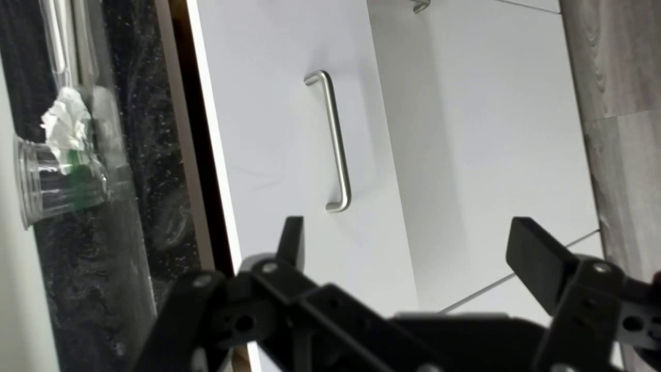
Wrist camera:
Operator: Checking: how far is the spot at (283, 280) from my camera right now? Round it.
Robot: About 0.11 m.
Operator: Estimate the camera's range to the spot at (115, 93). Round it.
Robot: About 0.29 m.
Operator: Please report the distance between the lens and the spot at (80, 180). Round it.
Robot: About 0.44 m.
Operator: Need depth of the spot at (144, 291) from the camera. Round it.
Robot: About 0.30 m.
Operator: Measure how much further back the spot at (103, 67) is relative to the spot at (295, 343). Round it.
Robot: About 0.22 m.
Operator: distance from camera to the spot at (474, 62)? Round it.
Robot: About 0.58 m.
